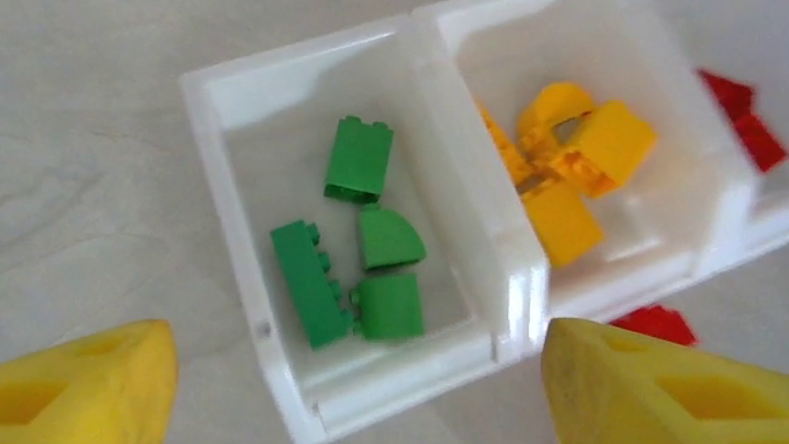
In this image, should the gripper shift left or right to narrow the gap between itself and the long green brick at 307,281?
left
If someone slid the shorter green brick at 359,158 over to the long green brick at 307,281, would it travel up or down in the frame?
down
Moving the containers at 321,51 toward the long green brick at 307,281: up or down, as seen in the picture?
down
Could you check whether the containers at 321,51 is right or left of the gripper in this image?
left
